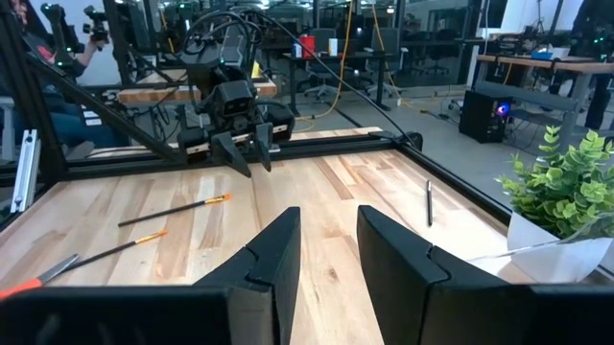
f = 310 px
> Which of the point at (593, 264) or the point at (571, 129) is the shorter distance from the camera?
the point at (593, 264)
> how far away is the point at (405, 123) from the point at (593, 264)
~12.4 feet
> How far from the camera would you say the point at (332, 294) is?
~1.1 feet
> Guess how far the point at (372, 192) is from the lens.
~1.8 feet
